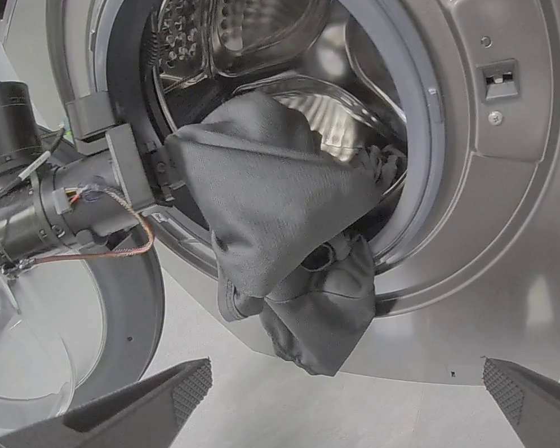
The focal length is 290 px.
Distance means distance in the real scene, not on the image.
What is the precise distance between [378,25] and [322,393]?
543 mm

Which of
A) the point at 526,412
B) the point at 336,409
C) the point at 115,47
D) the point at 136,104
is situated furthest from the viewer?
the point at 336,409

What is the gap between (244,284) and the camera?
0.646ft

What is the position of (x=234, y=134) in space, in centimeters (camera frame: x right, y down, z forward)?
(-3.2, -5.9, 19.4)

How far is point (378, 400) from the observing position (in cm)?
42.5

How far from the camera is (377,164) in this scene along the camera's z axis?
41.8 cm

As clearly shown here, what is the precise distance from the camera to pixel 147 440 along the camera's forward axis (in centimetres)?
7.4

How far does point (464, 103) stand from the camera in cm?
13.1

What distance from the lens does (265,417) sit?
0.493 metres

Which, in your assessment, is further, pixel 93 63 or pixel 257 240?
pixel 93 63

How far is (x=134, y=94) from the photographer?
0.290m

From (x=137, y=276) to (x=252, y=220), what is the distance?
257 millimetres

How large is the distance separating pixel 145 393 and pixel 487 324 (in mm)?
304

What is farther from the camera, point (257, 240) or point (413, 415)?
point (413, 415)

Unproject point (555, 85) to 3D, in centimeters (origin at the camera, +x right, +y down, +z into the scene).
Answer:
(13.3, -7.0, 9.5)

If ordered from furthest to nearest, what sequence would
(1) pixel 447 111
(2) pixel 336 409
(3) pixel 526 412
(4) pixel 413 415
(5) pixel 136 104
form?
(2) pixel 336 409, (4) pixel 413 415, (5) pixel 136 104, (1) pixel 447 111, (3) pixel 526 412

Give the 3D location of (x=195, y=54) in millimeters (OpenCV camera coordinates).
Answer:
(-167, -310, 502)

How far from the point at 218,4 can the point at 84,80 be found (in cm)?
31.0

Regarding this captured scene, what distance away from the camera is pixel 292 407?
1.600 feet

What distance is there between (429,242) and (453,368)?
0.252 m

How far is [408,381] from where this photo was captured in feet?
1.394

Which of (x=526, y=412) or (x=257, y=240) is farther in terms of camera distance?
(x=257, y=240)

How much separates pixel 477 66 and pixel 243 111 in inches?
5.87
